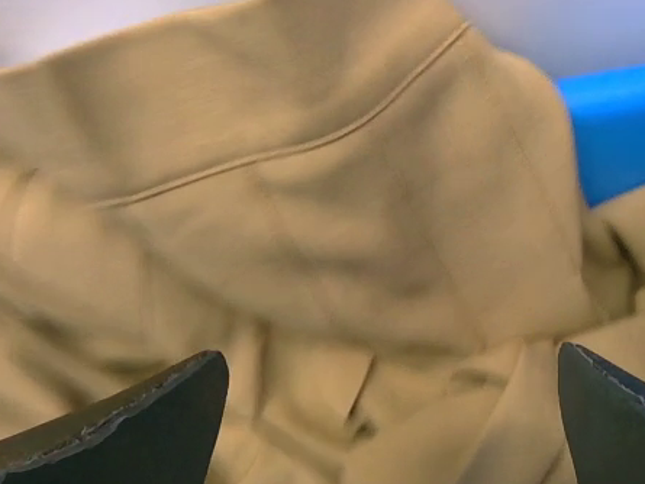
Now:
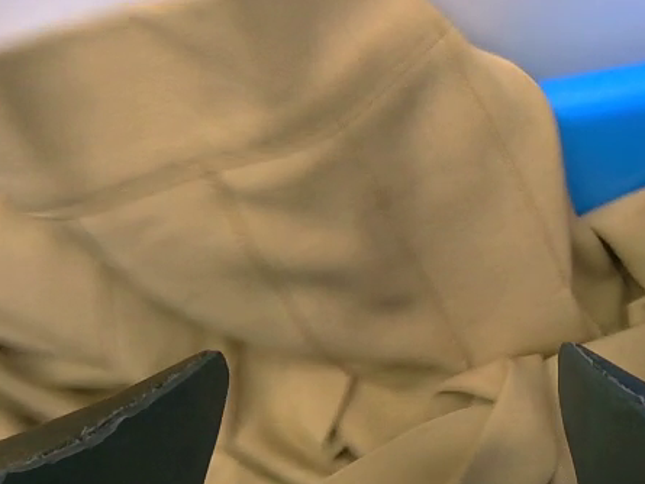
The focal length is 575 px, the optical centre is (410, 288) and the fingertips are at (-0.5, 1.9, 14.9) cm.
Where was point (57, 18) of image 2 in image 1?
[113, 24]
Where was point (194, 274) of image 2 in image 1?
[232, 260]
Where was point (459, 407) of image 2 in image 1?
[472, 388]
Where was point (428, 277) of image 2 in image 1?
[445, 266]
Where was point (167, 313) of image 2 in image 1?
[203, 296]
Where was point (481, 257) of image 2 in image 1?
[496, 247]
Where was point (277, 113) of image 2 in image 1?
[312, 111]
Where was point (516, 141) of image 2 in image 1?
[531, 138]
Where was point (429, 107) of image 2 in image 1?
[450, 107]
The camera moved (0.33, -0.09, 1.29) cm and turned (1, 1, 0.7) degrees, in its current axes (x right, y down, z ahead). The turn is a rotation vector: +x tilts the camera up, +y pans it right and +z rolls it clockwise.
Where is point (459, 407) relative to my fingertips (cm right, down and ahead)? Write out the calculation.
In image 1: (472, 388)
Lens distortion: small, but there's too little parallax to triangulate reliably
Depth by eye ≈ 21.4 cm
Right of the camera = (x − centre x) × depth ÷ focal length = (459 − 410) × 21.4 ÷ 575 = 1.8 cm
Down from the camera = (y − centre y) × depth ÷ focal length = (407 − 288) × 21.4 ÷ 575 = 4.4 cm
From the fingertips = (right, down, depth) − fingertips = (1.8, 4.4, 21.4) − (-0.5, 1.9, 14.9) = (2.3, 2.5, 6.5) cm
Would the fingertips close on that exact spot? no
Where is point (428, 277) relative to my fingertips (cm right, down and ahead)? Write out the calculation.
In image 1: (445, 266)
Lens distortion: small
Corrected for the turn = (445, 266) rotated by (-1, -1, -0.7) degrees = (435, 276)
Shift in x = 435 − 428 = 7 px, too small to triangulate
Depth by eye ≈ 19.5 cm
Right of the camera = (x − centre x) × depth ÷ focal length = (428 − 410) × 19.5 ÷ 575 = 0.6 cm
Down from the camera = (y − centre y) × depth ÷ focal length = (277 − 288) × 19.5 ÷ 575 = -0.4 cm
From the fingertips = (right, down, depth) − fingertips = (0.6, -0.4, 19.5) − (-0.5, 1.9, 14.9) = (1.1, -2.3, 4.6) cm
Would the fingertips close on that exact spot? no
